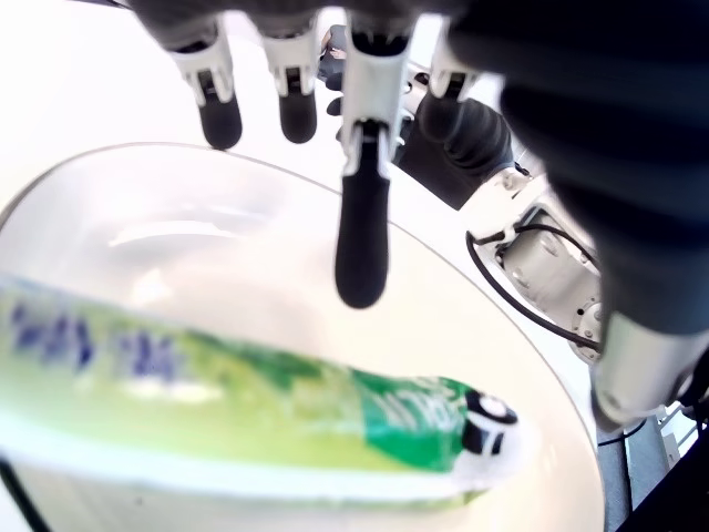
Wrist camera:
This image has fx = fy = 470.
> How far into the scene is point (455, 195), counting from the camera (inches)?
9.4
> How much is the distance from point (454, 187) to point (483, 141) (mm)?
30
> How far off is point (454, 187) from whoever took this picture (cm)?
23.8
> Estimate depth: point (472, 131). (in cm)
22.5
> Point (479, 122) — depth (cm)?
22.6
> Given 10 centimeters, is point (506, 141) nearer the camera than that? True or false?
False.
